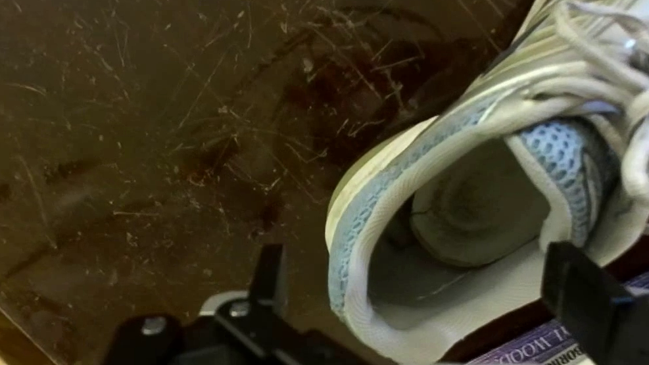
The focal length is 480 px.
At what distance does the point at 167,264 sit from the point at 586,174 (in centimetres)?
23.0

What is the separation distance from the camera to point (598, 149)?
139mm

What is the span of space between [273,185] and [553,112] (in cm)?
15.9

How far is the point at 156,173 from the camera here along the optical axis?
0.891 feet

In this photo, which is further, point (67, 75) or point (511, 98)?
point (67, 75)

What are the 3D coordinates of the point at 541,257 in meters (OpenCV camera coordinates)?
(0.083, 0.029, 0.184)

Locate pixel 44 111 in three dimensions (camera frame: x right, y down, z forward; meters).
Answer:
(-0.155, -0.039, 0.269)

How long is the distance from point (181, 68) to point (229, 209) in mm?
80

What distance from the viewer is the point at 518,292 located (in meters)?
0.185

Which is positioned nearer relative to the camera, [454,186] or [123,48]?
[454,186]

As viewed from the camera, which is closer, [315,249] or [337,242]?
[337,242]

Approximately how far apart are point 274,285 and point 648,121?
0.374ft

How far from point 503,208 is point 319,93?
0.352ft

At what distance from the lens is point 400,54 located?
0.796 ft

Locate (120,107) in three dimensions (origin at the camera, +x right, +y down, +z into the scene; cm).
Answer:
(-11.1, -4.1, 26.4)

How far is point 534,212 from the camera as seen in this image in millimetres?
204

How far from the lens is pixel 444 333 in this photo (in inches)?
7.09

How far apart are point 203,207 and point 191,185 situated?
14 millimetres

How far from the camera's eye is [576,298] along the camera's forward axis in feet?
0.455

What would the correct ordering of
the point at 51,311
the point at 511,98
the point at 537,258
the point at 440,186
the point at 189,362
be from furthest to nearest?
the point at 51,311
the point at 440,186
the point at 537,258
the point at 511,98
the point at 189,362

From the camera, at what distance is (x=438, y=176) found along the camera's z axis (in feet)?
0.682

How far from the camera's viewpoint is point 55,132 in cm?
27.2

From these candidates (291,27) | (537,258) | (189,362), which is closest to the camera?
(189,362)
